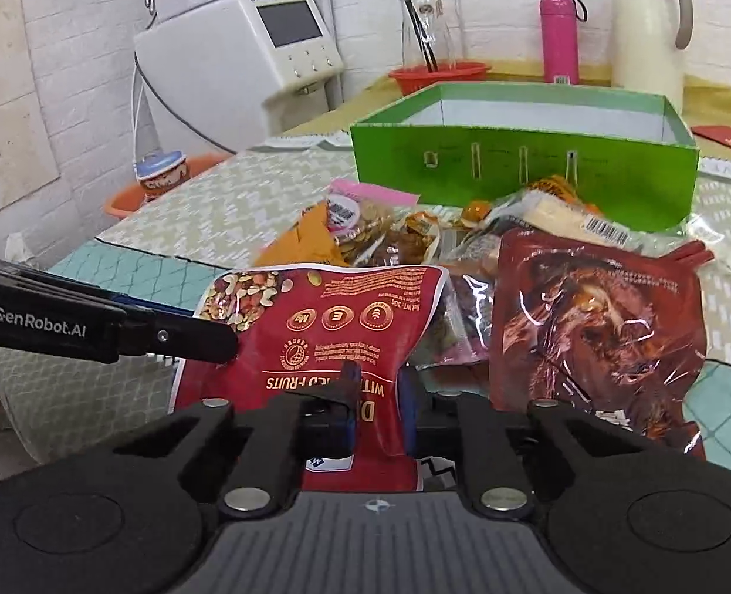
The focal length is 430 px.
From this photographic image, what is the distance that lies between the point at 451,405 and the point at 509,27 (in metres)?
0.824

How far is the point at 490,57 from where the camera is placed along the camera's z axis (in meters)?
0.731

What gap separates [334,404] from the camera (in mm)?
102

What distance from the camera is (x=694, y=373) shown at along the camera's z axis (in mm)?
151

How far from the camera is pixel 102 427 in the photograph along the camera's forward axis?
201 mm

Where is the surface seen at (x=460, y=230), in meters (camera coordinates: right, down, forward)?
(0.065, -0.045, 0.292)

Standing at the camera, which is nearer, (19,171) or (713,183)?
(713,183)

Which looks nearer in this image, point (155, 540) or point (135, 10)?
point (155, 540)

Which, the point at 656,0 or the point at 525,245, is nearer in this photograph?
the point at 525,245

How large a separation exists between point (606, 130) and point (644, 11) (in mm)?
291

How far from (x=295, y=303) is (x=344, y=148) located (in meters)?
0.407

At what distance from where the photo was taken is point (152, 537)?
0.152ft

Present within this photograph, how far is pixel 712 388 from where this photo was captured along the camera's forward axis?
156 mm

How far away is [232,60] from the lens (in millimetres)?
738

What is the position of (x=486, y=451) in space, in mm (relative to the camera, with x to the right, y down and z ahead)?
(20, 27, 70)

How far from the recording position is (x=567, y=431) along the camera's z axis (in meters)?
0.076

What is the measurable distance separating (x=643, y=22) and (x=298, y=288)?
0.669m
